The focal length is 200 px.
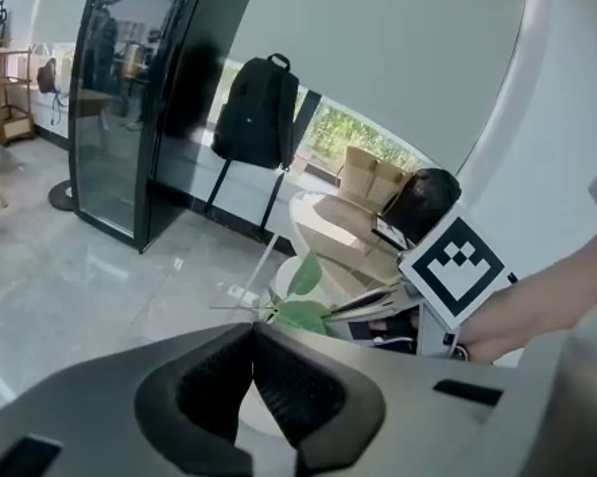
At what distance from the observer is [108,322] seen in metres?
0.450

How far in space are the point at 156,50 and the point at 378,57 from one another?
39.17 inches

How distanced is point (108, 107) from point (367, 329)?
813 mm

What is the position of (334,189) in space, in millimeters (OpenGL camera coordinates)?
(215, 281, -1175)

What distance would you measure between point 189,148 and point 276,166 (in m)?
0.409

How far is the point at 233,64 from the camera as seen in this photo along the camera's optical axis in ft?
2.694

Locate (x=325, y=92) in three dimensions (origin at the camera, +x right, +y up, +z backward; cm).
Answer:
(16.5, 72.9, -90.1)

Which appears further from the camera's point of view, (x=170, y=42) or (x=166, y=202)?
(x=166, y=202)

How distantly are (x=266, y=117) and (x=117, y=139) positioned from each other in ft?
1.973

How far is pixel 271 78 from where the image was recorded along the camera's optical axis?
751 mm

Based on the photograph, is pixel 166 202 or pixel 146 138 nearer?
pixel 146 138

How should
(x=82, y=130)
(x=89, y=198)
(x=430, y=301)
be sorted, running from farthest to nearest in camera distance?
(x=89, y=198) → (x=82, y=130) → (x=430, y=301)

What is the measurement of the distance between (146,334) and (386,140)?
61.23 inches

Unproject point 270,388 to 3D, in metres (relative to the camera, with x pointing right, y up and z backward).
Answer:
(-0.011, -0.079, -0.095)

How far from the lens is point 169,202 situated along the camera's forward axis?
0.761 metres

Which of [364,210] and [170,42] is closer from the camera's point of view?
[170,42]

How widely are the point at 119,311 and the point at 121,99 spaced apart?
0.683 m

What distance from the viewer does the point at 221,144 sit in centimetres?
75.8

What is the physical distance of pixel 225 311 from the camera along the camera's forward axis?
720mm

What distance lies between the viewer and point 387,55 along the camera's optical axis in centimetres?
79.0

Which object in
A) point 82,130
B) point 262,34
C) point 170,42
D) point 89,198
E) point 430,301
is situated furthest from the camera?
point 262,34

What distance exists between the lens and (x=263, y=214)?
1044mm

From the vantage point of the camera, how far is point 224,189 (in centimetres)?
97.0
